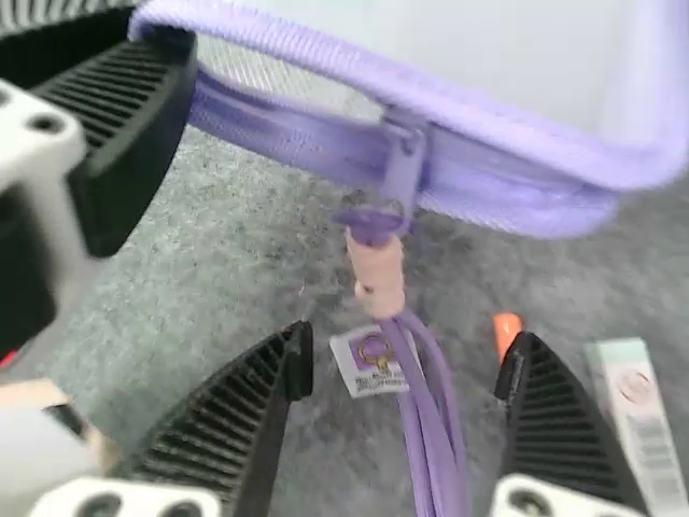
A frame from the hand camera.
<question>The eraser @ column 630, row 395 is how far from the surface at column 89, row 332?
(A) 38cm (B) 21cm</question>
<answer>(B) 21cm</answer>
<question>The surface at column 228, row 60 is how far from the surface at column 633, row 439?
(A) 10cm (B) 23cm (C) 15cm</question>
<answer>(B) 23cm</answer>
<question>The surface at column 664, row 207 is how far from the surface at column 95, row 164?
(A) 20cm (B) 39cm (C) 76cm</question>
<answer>(A) 20cm</answer>
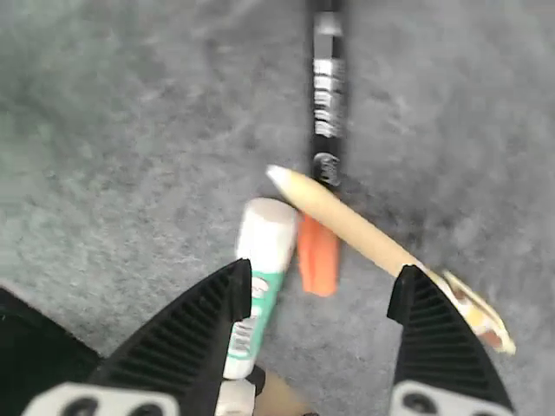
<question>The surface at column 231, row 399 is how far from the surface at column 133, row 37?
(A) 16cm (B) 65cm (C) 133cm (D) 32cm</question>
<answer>(A) 16cm</answer>
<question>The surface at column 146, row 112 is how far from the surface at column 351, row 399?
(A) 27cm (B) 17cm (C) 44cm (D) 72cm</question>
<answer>(B) 17cm</answer>
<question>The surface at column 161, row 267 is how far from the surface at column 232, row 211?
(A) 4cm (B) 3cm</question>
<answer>(A) 4cm</answer>
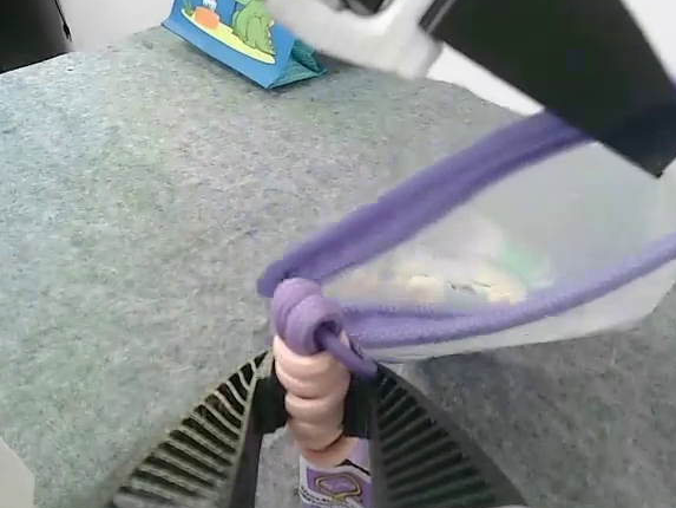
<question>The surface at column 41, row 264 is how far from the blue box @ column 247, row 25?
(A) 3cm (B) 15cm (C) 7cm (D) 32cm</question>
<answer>(D) 32cm</answer>
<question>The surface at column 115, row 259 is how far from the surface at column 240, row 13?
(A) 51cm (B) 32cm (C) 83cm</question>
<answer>(B) 32cm</answer>
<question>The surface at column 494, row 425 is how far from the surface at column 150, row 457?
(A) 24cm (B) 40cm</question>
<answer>(A) 24cm</answer>
